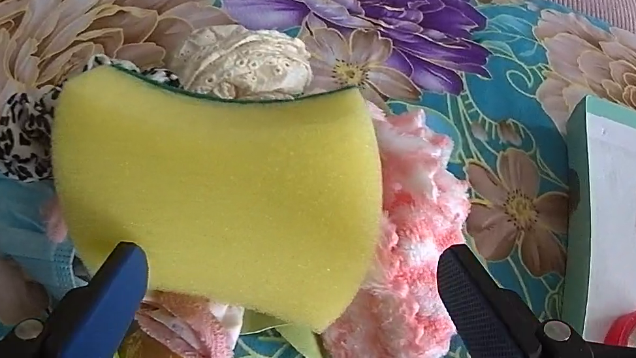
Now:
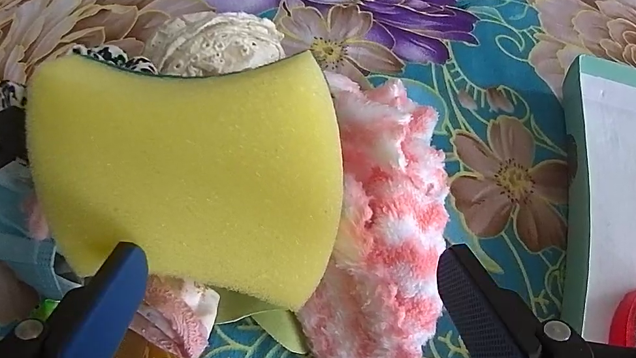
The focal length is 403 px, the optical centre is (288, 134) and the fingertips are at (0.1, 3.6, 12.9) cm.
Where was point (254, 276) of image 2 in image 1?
[284, 301]
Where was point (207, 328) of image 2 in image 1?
[233, 339]
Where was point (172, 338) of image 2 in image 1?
[197, 349]
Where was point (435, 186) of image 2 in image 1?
[460, 215]
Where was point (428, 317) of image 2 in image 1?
[442, 335]
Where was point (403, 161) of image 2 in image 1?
[436, 192]
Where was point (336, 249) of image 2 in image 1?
[365, 275]
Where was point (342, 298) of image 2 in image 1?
[363, 315]
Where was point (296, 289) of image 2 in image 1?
[323, 312]
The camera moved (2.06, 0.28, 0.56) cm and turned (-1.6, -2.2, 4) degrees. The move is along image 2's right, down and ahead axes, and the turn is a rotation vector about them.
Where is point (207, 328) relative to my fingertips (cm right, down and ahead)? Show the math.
Match in image 1: (233, 339)
Lens distortion: too large to triangulate
Depth by eye: about 12.7 cm
Right of the camera: about -2.8 cm
Down from the camera: about 6.7 cm
From the fingertips = (right, down, depth) - fingertips = (-2.8, 6.7, 12.7) - (0.1, 3.6, 12.9) = (-2.9, 3.1, -0.2) cm
Between the fingers? no
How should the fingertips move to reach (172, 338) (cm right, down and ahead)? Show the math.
Match in image 1: (197, 349)
Lens distortion: too large to triangulate
Depth by eye: about 12.5 cm
Right of the camera: about -4.1 cm
Down from the camera: about 7.2 cm
From the fingertips = (right, down, depth) - fingertips = (-4.1, 7.2, 12.5) - (0.1, 3.6, 12.9) = (-4.2, 3.6, -0.4) cm
Between the fingers? no
